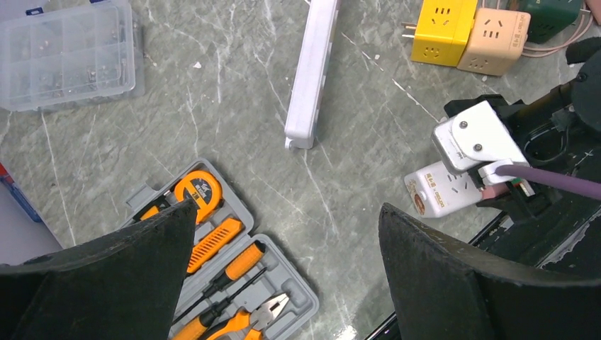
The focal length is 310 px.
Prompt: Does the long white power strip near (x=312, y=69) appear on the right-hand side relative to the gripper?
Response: yes

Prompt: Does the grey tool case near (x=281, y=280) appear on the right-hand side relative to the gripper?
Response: no

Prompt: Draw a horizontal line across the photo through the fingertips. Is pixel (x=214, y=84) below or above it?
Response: Pixel (x=214, y=84) appears above the fingertips in the photo.

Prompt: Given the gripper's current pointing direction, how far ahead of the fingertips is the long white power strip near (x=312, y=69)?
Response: That'd be 9.0 in.

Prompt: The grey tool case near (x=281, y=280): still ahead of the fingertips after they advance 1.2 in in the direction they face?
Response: yes

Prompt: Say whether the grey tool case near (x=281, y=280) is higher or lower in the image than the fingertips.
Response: In the image, the grey tool case near (x=281, y=280) appears lower than the fingertips.

